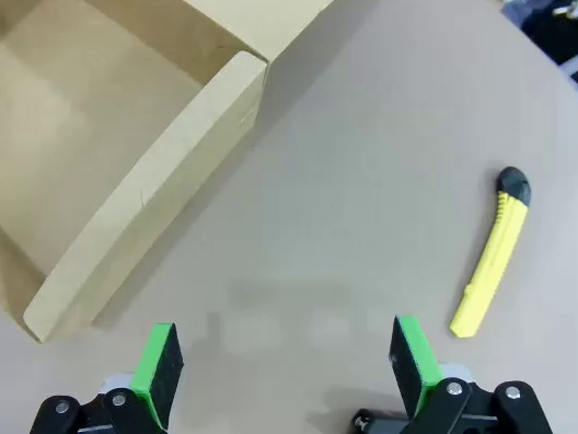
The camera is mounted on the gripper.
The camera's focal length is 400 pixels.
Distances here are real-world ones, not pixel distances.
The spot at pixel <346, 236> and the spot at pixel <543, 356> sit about 222 mm from each other.
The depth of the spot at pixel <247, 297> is 257 mm.
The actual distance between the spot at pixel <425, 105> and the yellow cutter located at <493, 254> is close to 131 mm.
